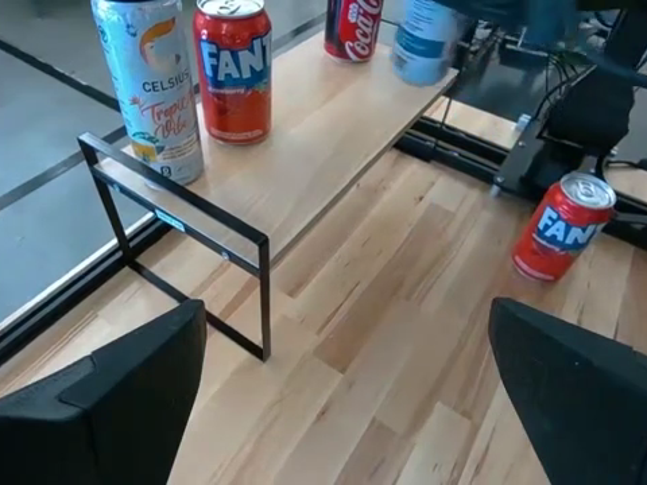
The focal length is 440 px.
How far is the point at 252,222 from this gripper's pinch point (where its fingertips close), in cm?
25.9

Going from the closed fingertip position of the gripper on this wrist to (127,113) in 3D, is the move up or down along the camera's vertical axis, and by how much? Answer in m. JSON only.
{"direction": "up", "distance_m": 0.116}

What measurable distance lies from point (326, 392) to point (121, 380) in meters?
0.376

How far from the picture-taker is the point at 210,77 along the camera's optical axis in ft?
1.205

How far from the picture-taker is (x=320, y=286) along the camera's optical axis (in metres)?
0.504

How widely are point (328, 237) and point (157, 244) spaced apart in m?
0.211

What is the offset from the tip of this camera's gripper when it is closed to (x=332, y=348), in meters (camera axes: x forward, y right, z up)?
(0.343, 0.002, -0.090)

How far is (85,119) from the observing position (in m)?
2.169

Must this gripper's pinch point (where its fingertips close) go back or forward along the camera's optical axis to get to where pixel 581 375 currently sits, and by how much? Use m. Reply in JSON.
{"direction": "back", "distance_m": 0.034}

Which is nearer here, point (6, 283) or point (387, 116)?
point (387, 116)

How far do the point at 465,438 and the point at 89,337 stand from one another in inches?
15.02

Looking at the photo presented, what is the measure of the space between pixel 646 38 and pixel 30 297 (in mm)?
1742

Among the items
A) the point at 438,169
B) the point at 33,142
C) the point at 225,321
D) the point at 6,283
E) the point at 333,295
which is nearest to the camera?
the point at 225,321

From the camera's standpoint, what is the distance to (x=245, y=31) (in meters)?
0.341

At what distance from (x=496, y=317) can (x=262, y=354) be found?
0.362 meters

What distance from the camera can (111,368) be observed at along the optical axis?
0.228 feet

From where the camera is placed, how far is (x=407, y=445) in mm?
394

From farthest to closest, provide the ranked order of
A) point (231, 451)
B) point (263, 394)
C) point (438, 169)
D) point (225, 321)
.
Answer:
point (438, 169), point (225, 321), point (263, 394), point (231, 451)

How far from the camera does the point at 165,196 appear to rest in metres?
0.362

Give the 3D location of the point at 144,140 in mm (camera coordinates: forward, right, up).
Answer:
(337, -140, 80)

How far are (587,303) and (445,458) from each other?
267 mm

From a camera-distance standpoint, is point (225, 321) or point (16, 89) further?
point (16, 89)

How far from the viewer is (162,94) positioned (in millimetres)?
309

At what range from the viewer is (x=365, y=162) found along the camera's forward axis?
0.425 metres

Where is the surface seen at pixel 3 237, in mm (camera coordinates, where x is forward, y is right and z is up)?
(1633, -1240, 18)

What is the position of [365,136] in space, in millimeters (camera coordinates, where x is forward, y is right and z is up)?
(451, 43, 109)

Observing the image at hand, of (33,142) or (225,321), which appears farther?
(33,142)
